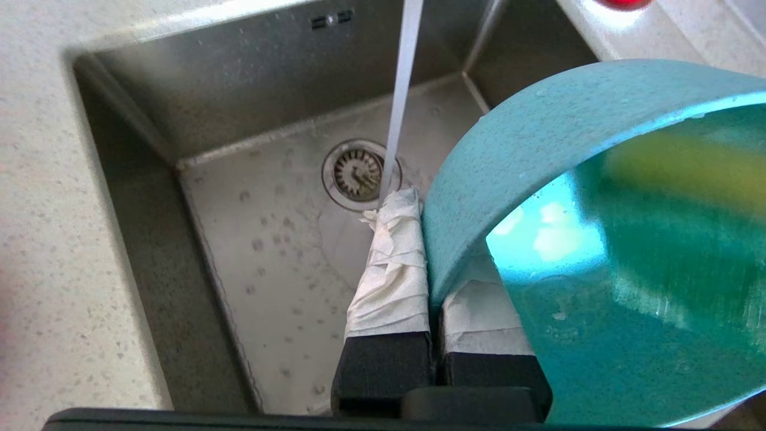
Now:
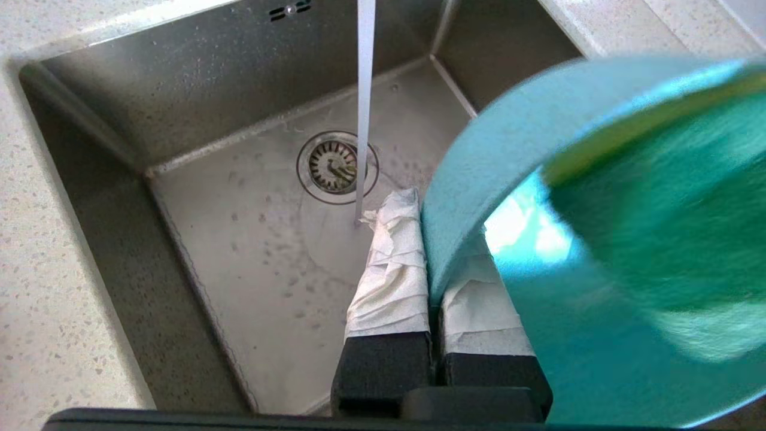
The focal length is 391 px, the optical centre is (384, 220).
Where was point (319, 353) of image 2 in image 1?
[327, 357]
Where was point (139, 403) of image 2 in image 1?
[153, 391]
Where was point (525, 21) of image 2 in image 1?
[561, 48]
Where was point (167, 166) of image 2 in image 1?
[197, 160]
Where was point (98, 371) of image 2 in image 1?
[119, 355]
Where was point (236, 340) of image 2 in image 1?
[247, 337]
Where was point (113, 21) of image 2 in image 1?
[164, 19]
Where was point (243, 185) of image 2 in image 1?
[268, 184]
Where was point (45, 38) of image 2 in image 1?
[101, 31]
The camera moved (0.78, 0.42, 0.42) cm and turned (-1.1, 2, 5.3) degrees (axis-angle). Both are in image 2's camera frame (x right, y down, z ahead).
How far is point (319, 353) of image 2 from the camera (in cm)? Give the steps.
Same point in image 1: (327, 357)
Lens distortion: small
With the camera's turn undone = (327, 357) rotated by (1.1, -2, -5.3) degrees = (326, 355)
Parallax in x = 326 - 319 = 7 px, too small to triangulate
Estimated depth: about 47.9 cm
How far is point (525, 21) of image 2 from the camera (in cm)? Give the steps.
Same point in image 1: (561, 48)
Lens distortion: small
With the camera's turn undone = (561, 48) rotated by (1.1, -2, -5.3) degrees = (530, 27)
Parallax in y = 27 - 21 = 6 px, too small to triangulate
Estimated depth: about 46.7 cm
